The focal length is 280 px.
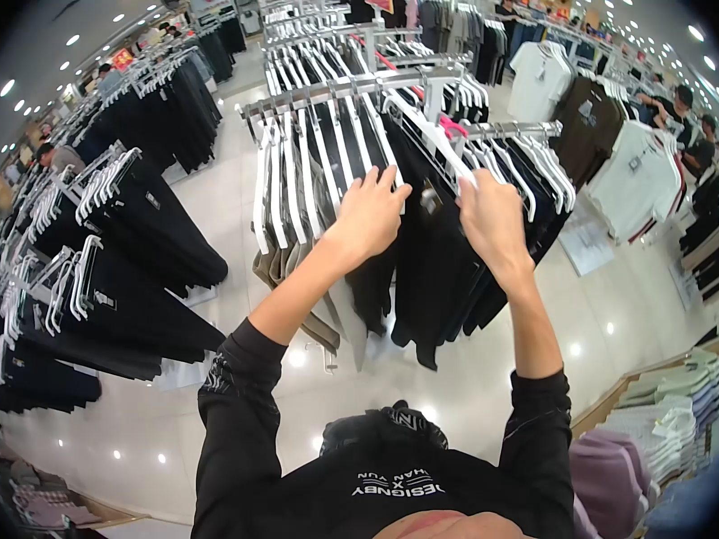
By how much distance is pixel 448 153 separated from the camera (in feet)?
1.122

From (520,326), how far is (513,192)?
0.164 meters

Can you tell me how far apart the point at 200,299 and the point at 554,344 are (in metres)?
2.203

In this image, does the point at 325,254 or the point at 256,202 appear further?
the point at 256,202

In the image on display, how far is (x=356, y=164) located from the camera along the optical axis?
444mm

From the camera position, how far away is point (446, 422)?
1444 mm

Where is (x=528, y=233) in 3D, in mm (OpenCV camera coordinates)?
(516, -115, 722)

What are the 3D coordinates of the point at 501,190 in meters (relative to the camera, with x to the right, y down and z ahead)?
(0.154, -0.087, 0.262)

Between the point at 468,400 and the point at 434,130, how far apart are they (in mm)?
1548

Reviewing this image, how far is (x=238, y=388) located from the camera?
290 mm

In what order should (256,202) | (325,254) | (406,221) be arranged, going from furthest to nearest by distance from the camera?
1. (406,221)
2. (256,202)
3. (325,254)

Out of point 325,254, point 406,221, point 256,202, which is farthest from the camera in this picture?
point 406,221

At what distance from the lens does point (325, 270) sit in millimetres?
302

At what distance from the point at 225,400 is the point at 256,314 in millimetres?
116

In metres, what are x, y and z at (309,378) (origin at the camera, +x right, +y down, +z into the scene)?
(-0.313, 0.677, 1.595)

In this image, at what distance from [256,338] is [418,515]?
10.83 inches

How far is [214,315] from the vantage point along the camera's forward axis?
1.846 metres

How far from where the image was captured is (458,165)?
1.088 ft

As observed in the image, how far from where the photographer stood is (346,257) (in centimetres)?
30.1

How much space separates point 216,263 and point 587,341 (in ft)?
8.772

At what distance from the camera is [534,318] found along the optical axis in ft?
0.896

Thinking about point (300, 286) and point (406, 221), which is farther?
point (406, 221)
